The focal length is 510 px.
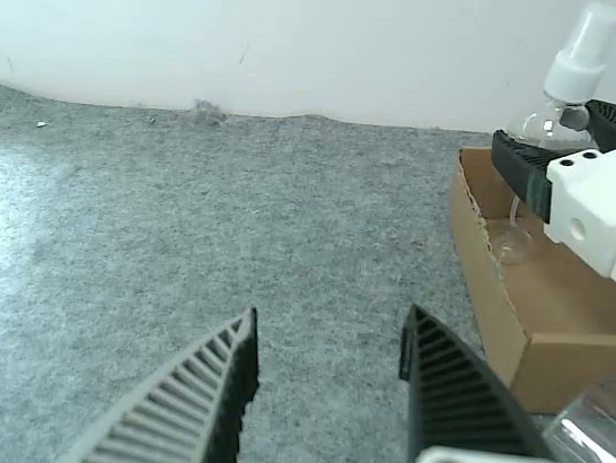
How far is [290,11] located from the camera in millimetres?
529

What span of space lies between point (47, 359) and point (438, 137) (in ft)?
1.361

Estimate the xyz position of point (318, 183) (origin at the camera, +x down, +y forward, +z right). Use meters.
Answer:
(-0.045, 0.474, 0.010)

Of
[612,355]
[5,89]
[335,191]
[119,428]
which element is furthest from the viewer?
[5,89]

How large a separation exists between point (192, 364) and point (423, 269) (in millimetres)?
305

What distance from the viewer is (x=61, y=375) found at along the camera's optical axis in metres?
0.319

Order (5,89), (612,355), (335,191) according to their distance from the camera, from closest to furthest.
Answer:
(612,355), (335,191), (5,89)

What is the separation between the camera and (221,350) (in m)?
0.110

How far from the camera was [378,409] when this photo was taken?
0.299 meters

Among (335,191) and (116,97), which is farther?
(116,97)

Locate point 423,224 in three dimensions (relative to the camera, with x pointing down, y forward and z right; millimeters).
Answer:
(-6, 428, 98)

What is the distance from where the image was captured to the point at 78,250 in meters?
0.408

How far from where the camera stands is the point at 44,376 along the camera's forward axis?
12.55 inches

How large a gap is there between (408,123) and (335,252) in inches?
9.71

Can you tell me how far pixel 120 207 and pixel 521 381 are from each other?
347mm

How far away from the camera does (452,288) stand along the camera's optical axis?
372mm

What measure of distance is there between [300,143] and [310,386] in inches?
11.14

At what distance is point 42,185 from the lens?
18.70 inches

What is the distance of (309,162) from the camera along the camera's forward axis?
50.0 cm

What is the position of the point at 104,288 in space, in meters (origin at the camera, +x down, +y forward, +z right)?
(0.042, 0.376, -0.150)

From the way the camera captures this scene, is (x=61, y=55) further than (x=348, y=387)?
Yes

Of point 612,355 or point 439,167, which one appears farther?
point 439,167

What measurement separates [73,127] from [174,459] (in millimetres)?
555
